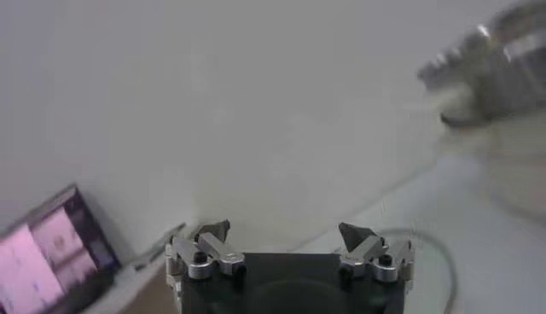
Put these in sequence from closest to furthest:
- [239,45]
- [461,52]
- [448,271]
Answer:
1. [448,271]
2. [461,52]
3. [239,45]

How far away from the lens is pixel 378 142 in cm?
67.0

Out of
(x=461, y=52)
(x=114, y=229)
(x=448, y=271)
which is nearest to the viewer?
(x=448, y=271)

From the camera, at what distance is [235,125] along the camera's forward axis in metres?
0.682

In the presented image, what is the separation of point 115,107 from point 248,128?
336 millimetres

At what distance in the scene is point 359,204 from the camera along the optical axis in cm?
68.7

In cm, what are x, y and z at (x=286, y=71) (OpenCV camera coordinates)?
(2.8, -20.4, 66.0)

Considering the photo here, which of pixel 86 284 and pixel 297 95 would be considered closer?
pixel 86 284

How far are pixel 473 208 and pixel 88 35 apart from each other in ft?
2.893

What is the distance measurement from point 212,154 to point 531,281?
1.967 ft

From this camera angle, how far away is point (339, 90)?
0.660m

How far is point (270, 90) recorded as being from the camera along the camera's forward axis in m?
0.668

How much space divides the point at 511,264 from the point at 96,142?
2.740 feet

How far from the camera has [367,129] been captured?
0.668 m

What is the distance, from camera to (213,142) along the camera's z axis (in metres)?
0.690

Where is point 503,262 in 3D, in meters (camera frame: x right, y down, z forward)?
(0.268, 0.122, 0.325)

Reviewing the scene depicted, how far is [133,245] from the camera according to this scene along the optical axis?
73.6 cm

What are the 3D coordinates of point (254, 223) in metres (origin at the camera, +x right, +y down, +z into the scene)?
(-0.050, 0.166, 0.711)

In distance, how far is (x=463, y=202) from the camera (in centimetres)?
46.7

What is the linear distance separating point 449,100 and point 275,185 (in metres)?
0.452

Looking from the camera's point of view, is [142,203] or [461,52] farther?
[142,203]

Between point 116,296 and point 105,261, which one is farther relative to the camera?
point 105,261

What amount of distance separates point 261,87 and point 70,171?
541 millimetres
